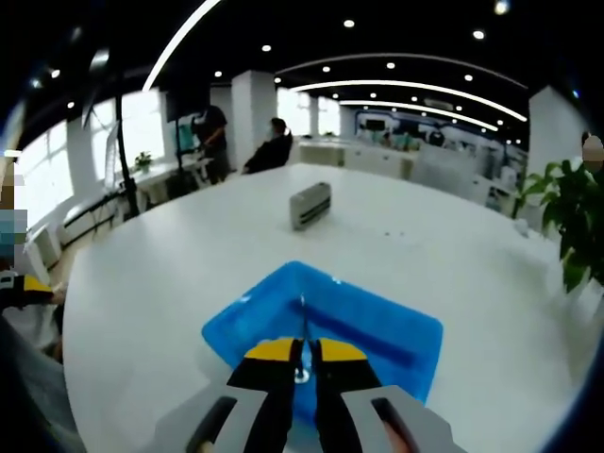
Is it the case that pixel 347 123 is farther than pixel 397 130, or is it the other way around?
pixel 347 123

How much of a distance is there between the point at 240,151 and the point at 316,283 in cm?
386.2

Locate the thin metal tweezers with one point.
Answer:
(305,330)

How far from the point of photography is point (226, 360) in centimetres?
11.7

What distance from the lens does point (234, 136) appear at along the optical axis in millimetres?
3313

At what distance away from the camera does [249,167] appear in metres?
1.808

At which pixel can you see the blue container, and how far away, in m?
(377, 330), 0.172 m

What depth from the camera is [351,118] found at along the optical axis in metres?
4.992

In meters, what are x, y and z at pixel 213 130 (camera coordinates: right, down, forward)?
(-1.018, -1.222, 1.833)

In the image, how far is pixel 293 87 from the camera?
3923 millimetres

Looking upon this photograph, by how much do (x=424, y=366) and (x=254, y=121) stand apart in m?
3.722

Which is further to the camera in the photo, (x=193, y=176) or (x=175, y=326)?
(x=193, y=176)

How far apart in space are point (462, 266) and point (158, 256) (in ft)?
1.854

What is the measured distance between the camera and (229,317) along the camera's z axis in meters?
0.154

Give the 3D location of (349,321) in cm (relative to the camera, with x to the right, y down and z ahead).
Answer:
(4.6, 8.4, 18.9)

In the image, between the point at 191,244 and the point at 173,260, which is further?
the point at 191,244

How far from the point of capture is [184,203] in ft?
1.869

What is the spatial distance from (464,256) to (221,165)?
241.9 cm

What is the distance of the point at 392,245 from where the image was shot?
0.336m
